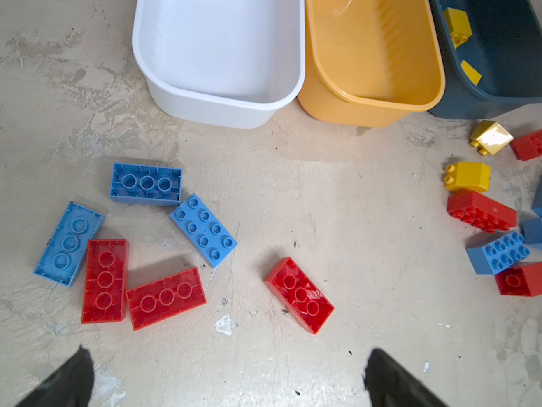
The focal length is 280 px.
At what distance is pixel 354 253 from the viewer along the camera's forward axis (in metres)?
0.33

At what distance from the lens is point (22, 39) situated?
0.25m

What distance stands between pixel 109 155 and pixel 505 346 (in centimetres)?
48.9

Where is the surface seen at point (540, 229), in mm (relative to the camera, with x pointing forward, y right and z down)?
(406, 334, 30)

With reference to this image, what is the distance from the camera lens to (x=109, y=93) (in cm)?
27.1

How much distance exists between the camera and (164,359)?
23.8 centimetres

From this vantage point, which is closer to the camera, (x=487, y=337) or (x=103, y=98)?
(x=103, y=98)

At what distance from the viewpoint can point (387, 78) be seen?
1.302ft

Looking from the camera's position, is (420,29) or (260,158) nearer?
(260,158)

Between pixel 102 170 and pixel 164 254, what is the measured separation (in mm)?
100

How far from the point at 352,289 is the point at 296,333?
0.08 m

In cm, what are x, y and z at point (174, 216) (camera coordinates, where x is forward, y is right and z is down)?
(25.0, -9.2, 1.2)

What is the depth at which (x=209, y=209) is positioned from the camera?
0.28m

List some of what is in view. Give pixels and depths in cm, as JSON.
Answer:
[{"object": "white chip", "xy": [224, 323], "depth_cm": 26.3}, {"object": "desk", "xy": [277, 401], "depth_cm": 26.4}]

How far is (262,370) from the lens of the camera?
10.46 inches

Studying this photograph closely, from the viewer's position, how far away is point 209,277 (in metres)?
0.27

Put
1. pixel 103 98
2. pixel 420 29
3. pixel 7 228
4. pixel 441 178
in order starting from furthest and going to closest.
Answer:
pixel 441 178, pixel 420 29, pixel 103 98, pixel 7 228

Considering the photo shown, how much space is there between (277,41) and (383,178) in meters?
0.20
